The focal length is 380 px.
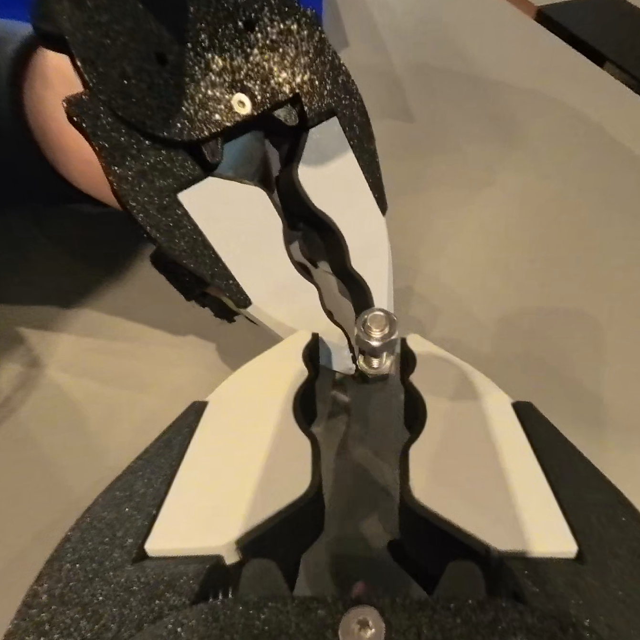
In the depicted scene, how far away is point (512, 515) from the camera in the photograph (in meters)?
0.059

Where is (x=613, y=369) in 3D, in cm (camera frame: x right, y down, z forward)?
(13.9, 2.4, 16.4)

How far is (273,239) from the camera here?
0.463ft

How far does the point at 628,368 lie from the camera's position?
16.4 centimetres

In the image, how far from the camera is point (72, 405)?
6.83 inches

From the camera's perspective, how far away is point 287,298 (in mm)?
144

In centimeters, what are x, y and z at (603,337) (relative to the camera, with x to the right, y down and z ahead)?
(14.1, 0.9, 17.5)

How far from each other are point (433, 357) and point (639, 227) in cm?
20.2

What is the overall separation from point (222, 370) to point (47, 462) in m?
0.074

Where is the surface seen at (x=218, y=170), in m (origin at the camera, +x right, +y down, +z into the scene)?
(-0.035, -0.053, 0.155)

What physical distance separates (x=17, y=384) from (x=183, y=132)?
135 mm

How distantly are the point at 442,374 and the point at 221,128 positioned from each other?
0.101 metres

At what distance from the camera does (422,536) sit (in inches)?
2.56

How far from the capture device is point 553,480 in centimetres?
6.5

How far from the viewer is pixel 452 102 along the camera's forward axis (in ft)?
0.972

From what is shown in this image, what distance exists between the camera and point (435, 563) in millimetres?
65
